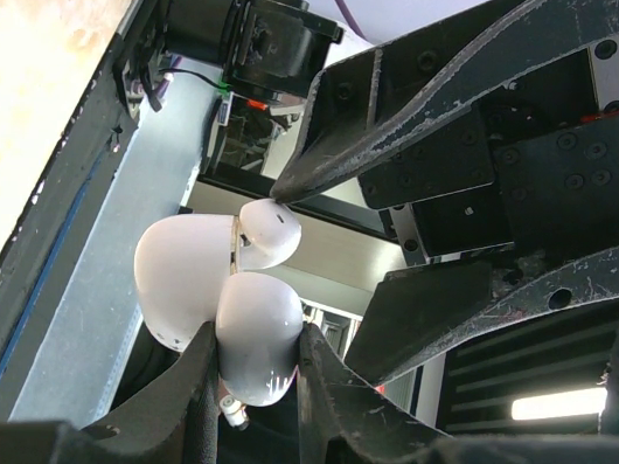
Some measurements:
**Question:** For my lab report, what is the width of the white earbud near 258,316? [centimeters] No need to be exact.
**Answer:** 2 cm

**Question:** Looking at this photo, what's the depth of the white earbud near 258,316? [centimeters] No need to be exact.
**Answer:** 12 cm

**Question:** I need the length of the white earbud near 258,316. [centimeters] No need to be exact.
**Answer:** 3 cm

